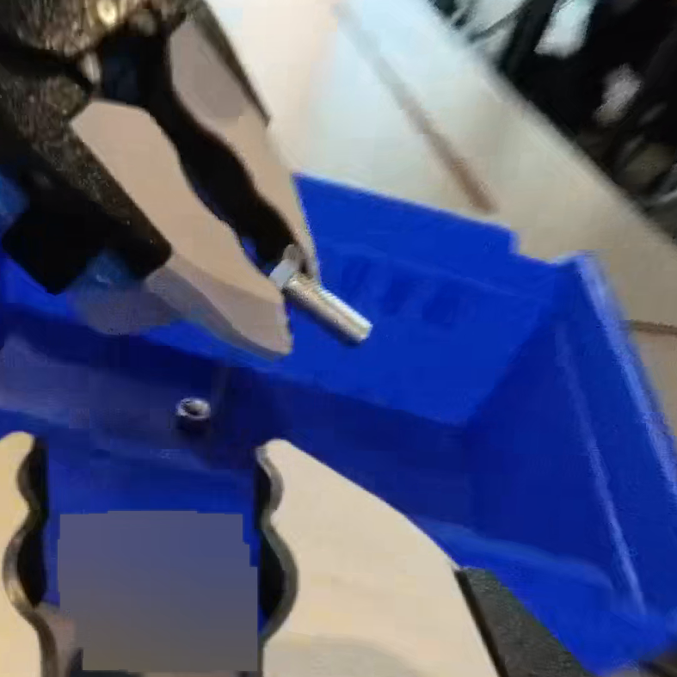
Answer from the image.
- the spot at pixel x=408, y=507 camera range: 34 cm
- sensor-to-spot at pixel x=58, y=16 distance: 18 cm
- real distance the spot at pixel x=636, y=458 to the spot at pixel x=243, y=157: 16 cm
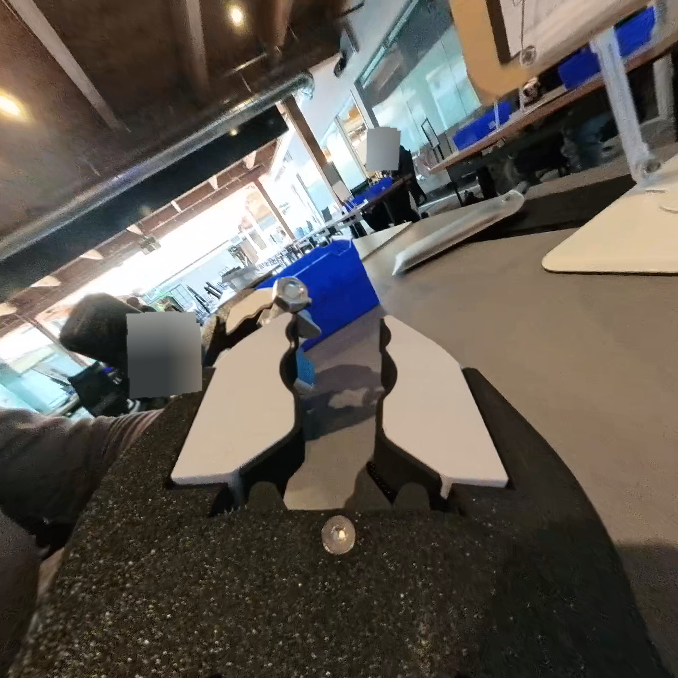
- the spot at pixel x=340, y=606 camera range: 4 cm
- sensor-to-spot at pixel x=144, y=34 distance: 307 cm
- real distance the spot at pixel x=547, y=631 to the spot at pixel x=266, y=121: 614 cm
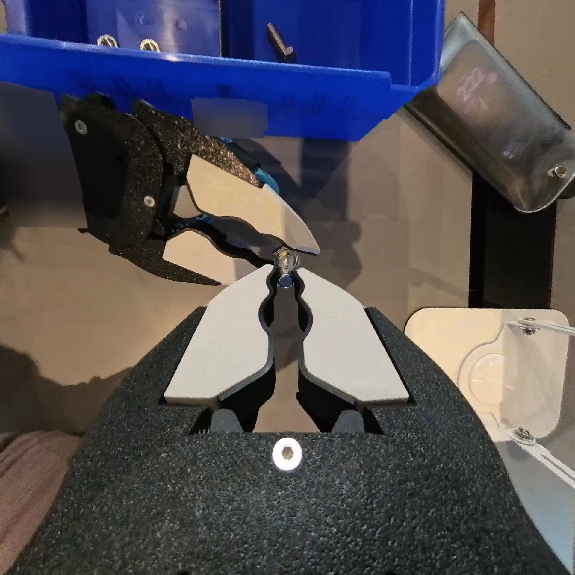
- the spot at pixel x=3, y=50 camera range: 13 cm
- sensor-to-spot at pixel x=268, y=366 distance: 7 cm
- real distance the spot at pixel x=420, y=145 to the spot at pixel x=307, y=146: 13 cm
